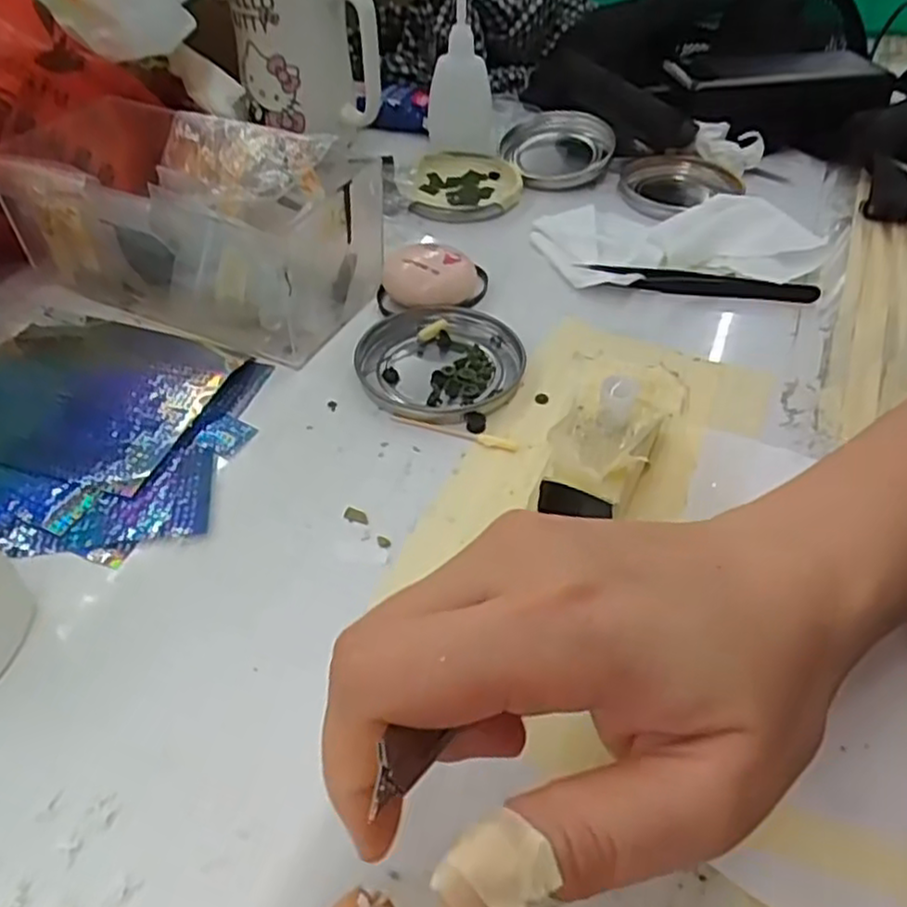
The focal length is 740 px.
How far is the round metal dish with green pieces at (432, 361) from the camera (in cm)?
35.5
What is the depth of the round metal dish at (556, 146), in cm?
51.2
